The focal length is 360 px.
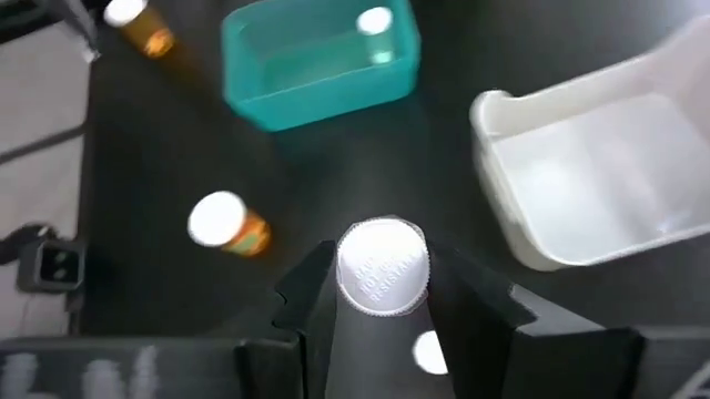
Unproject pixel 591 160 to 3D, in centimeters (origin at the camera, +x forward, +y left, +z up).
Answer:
(30.3, -20.3, 3.2)

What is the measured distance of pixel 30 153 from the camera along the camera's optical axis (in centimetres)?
47.2

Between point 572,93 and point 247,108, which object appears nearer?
point 572,93

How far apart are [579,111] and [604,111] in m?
0.02

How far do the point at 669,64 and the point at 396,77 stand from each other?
21.8 cm

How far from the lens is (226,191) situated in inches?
15.04

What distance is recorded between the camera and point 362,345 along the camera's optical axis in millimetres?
298

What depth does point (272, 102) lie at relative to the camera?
0.34 meters

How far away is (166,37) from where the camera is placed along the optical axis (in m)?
0.47

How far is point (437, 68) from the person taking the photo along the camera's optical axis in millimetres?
379

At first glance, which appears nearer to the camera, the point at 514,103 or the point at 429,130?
the point at 514,103

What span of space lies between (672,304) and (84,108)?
0.67 m

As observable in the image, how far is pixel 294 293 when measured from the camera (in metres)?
0.07

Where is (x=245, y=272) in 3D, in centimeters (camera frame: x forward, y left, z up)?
(34.5, 10.3, -7.1)

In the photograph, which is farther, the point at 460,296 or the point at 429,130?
the point at 429,130

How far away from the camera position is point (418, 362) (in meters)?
0.28

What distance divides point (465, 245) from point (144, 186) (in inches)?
13.92
